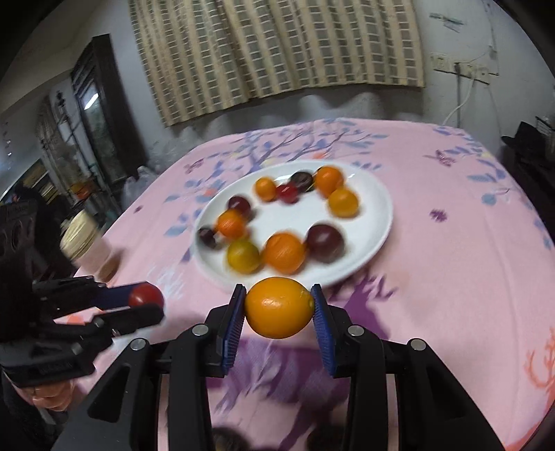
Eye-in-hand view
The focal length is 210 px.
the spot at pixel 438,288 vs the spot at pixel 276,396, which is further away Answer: the spot at pixel 438,288
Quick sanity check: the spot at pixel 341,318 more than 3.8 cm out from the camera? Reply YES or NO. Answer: YES
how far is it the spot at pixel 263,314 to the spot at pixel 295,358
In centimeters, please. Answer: 8.9 cm
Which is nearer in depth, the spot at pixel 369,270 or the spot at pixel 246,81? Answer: the spot at pixel 369,270
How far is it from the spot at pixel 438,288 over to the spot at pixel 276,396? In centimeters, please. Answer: 17.8 cm
